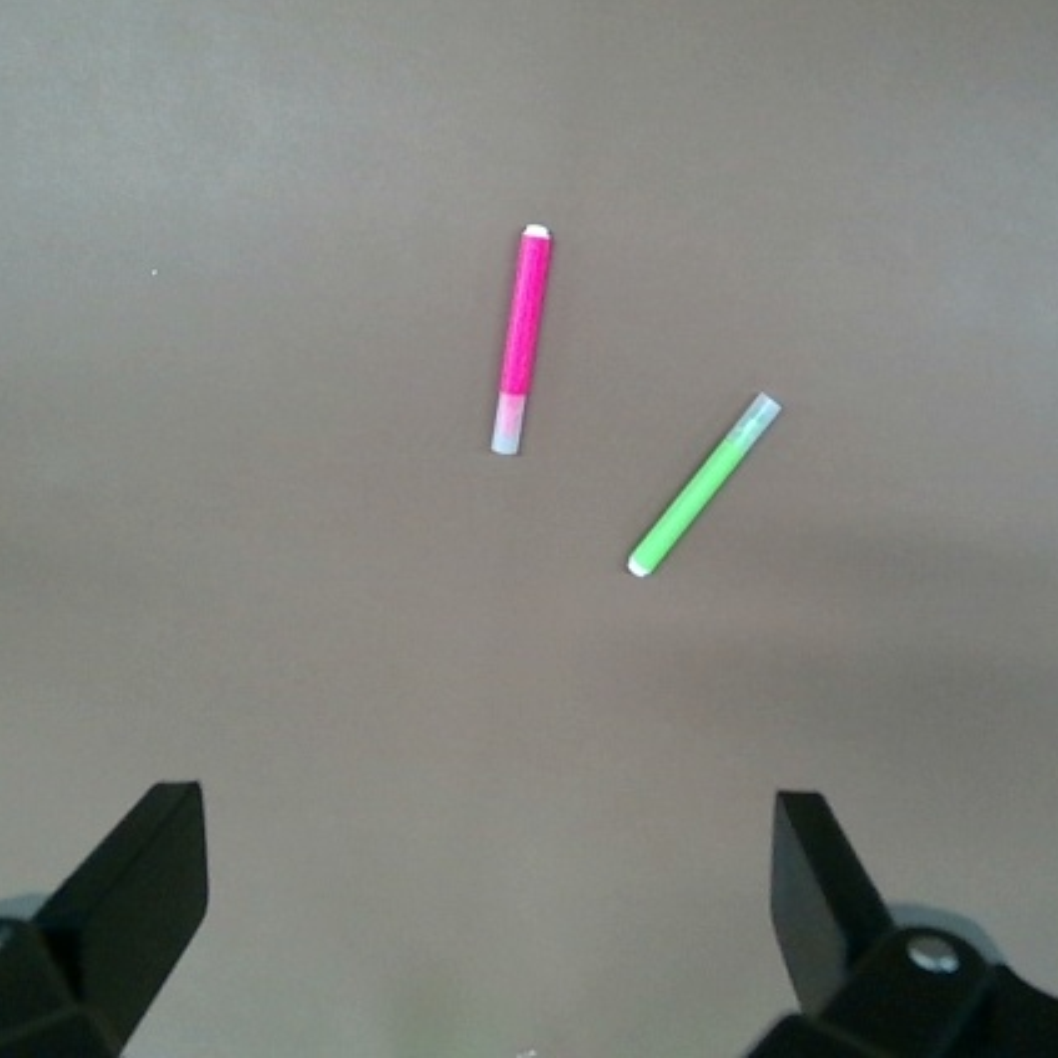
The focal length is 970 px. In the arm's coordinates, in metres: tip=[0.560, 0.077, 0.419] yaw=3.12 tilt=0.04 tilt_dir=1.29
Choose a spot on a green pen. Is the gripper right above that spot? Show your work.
Green pen: pixel (737, 445)
Going straight down, the gripper lands at: (545, 454)
Gap right in the image ~ 0.114 m
Gap up in the image ~ 0.006 m
Image right, in the arm's axes = (cos(yaw), sin(yaw)) = (cos(3.12), sin(3.12)) = (-1.000, 0.022)
Image up, in the arm's axes = (-sin(yaw), cos(yaw)) = (-0.022, -1.000)
Move = gap right * image right + gap up * image up = 0.114 * (-1.000, 0.022) + 0.006 * (-0.022, -1.000) = (-0.114, -0.003) m
Target = tip + move = (0.560, 0.077) + (-0.114, -0.003) = (0.446, 0.074) m
Length of the move = sqrt((-0.114)**2 + (-0.003)**2) = 0.114 m
Lined up (within 0.02 m)? 0.114 >= 0.02, so no
